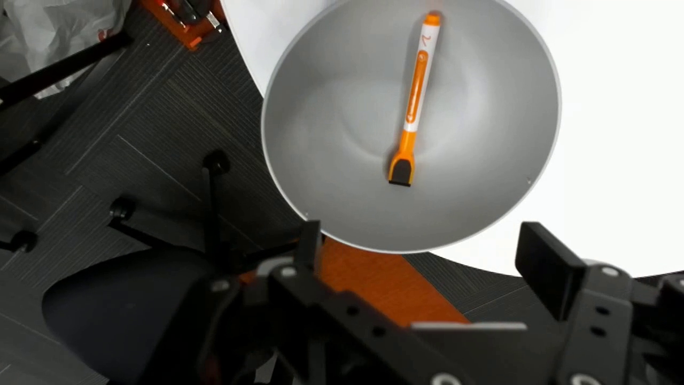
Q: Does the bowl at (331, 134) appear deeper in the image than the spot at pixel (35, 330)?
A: No.
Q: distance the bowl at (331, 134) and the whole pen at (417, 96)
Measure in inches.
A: 2.6 inches.
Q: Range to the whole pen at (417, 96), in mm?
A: 267 millimetres.
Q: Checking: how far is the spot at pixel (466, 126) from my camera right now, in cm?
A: 28.8 centimetres.
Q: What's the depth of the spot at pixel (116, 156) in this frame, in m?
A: 1.239 metres.
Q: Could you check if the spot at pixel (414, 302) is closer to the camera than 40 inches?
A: No.
